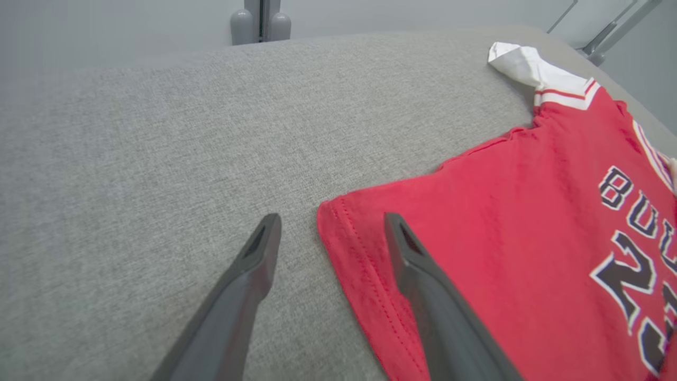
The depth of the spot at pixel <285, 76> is 8 in.
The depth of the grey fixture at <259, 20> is 18 in.
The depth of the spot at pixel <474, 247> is 5 in.
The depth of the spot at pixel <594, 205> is 7 in.
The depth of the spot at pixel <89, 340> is 3 in.
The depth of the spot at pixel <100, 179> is 5 in.
